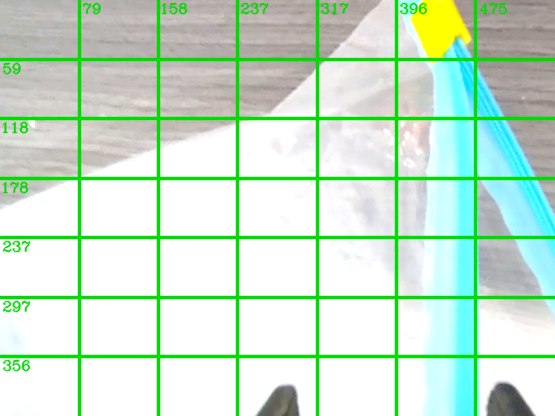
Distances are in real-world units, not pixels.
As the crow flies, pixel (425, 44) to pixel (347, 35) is 1.8 in.
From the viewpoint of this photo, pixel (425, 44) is 4.0 in away.
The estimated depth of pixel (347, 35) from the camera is 5.6 in.
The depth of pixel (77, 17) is 7.4 in.
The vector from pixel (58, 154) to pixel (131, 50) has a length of 2.0 in.
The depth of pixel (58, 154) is 7.9 in.
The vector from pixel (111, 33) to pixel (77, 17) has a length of 0.6 in.
